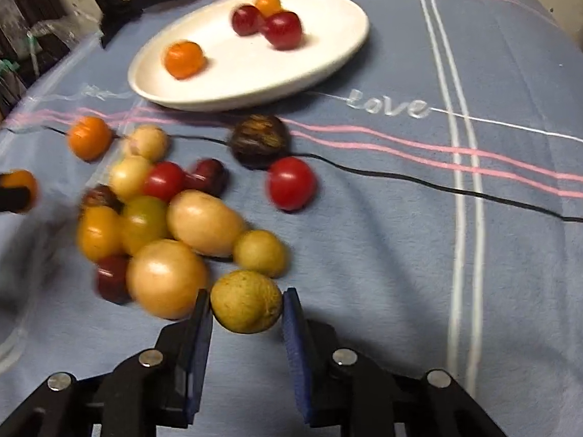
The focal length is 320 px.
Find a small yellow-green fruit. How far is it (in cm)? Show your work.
Position in the image: (247, 302)
Edge pixels: (211, 301), (281, 301)
Size in the image = 281 − 211 = 70 px
True size ≈ 2.6 cm
Depth = focal length × true size / size in the image = 320 × 2.6 / 70 = 11.9 cm
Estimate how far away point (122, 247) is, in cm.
20.0
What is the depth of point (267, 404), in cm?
13.9
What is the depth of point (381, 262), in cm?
16.1
